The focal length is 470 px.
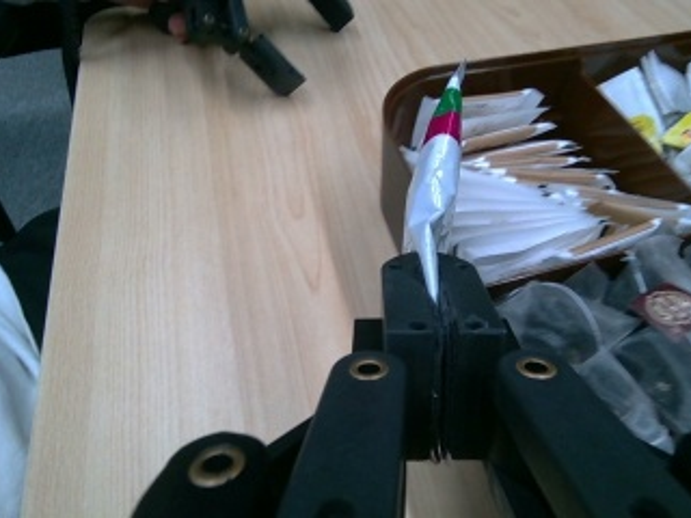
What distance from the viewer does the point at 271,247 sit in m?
0.250

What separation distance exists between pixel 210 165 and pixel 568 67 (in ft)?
0.707

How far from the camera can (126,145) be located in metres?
0.300

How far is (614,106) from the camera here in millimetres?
234

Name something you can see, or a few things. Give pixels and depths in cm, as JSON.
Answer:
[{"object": "silver packet", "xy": [435, 184], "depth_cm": 12.2}]

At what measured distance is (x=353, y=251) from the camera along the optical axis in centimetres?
24.8

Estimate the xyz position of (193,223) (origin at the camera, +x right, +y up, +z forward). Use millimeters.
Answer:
(-82, 19, 261)

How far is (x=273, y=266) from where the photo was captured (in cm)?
24.3

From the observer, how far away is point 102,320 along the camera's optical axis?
22.8 cm

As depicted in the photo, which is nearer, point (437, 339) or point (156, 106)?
point (437, 339)

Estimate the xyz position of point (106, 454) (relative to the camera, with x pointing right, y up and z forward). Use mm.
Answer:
(-93, -77, 192)

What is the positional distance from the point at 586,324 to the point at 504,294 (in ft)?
0.098

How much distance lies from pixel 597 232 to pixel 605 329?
0.046 m

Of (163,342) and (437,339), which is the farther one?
(163,342)

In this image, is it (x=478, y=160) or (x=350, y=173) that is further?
(x=350, y=173)

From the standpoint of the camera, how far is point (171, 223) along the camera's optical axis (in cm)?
26.2

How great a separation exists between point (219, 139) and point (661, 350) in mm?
262

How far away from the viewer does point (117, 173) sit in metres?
0.285
